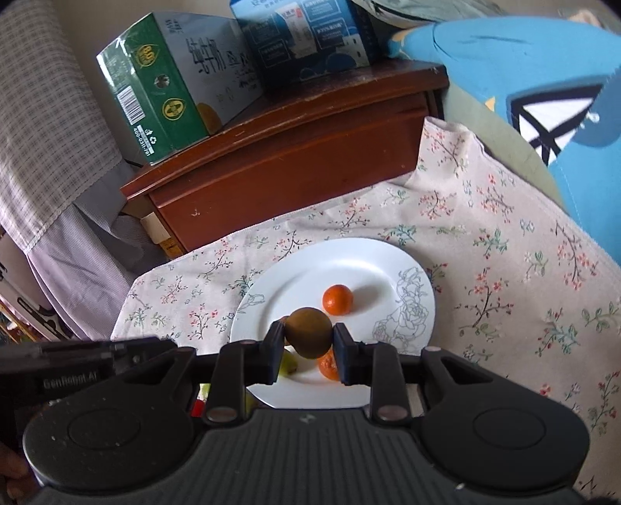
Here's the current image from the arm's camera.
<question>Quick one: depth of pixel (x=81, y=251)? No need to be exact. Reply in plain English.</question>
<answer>Measured from the camera, pixel (x=81, y=251) is 50 centimetres away.</answer>
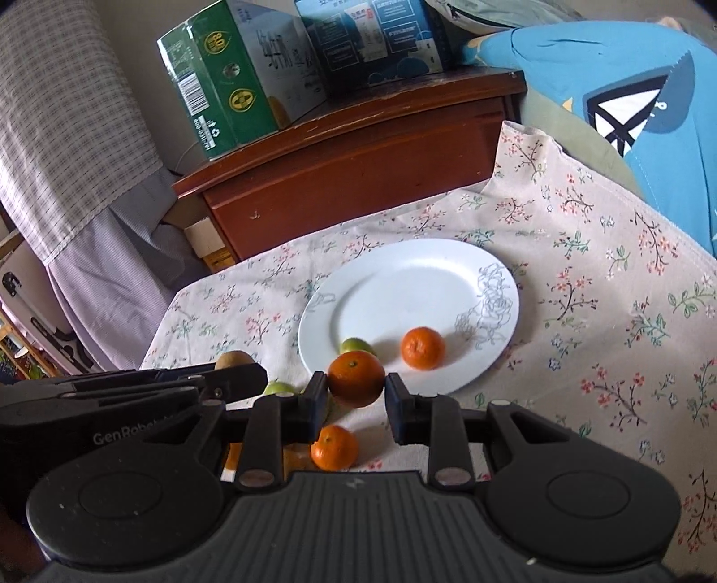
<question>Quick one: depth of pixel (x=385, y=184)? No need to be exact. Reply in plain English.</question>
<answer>Measured from the camera, pixel (x=385, y=184) is 42 centimetres away.</answer>
